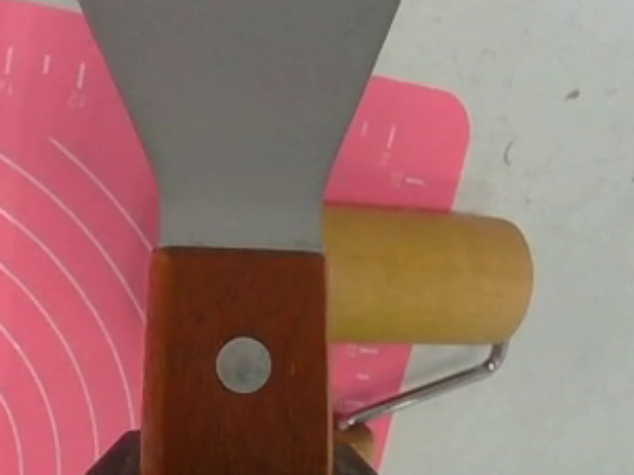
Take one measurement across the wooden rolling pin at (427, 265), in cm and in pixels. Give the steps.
Physical size ~ 3.8 cm
Edge pixels: (425, 343), (429, 213)
Size in pixels = sqrt((429 - 425)**2 + (343 - 213)**2) = 130 px
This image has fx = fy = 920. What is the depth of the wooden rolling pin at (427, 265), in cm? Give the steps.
Distance = focal length * physical size / size in pixels = 920 * 3.8 / 130 = 26.9 cm
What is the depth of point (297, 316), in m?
0.11
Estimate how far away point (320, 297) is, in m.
0.12
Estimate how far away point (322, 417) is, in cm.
11.2
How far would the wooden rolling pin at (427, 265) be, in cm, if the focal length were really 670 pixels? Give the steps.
Distance = focal length * physical size / size in pixels = 670 * 3.8 / 130 = 19.6 cm
